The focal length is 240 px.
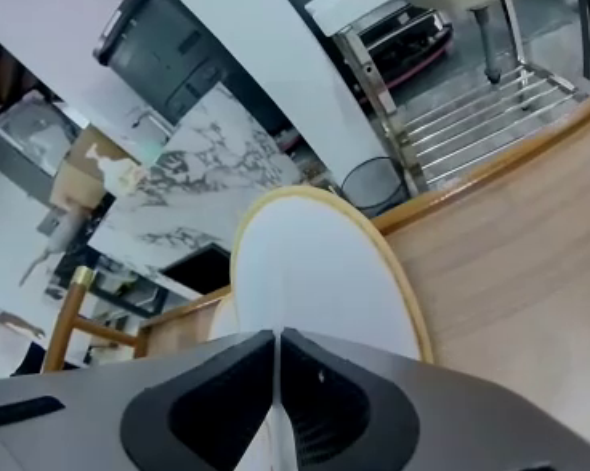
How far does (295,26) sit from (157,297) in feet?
4.284

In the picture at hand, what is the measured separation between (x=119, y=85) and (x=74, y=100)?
27.8cm

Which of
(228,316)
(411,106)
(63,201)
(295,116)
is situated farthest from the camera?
(63,201)

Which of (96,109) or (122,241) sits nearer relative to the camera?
(122,241)

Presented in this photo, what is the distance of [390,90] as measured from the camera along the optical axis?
89.9 centimetres

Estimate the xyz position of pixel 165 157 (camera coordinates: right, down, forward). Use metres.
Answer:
(-0.230, -0.137, 0.383)

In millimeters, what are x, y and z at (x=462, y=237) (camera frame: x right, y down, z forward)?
(114, 3, 148)

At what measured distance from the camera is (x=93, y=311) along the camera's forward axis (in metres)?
2.502

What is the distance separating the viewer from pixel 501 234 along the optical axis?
5.19 inches

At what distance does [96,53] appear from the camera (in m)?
0.692

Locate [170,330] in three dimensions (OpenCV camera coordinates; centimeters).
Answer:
(-17.1, 13.6, 30.6)

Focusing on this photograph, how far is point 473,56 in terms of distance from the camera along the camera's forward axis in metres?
0.746

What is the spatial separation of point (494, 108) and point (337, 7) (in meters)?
0.748

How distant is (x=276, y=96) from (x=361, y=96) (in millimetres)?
437

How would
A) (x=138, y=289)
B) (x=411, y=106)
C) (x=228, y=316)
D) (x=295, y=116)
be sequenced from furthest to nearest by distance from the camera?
(x=138, y=289)
(x=411, y=106)
(x=295, y=116)
(x=228, y=316)

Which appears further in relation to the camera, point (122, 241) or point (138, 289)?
point (138, 289)

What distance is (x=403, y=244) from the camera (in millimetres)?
174

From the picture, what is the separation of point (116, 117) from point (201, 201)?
101.3cm

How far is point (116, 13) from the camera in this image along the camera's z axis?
0.570 metres

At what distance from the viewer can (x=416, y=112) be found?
83.8 centimetres

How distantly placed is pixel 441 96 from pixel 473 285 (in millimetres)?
989

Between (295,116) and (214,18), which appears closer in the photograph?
(214,18)

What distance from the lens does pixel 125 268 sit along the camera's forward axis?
144.1 centimetres
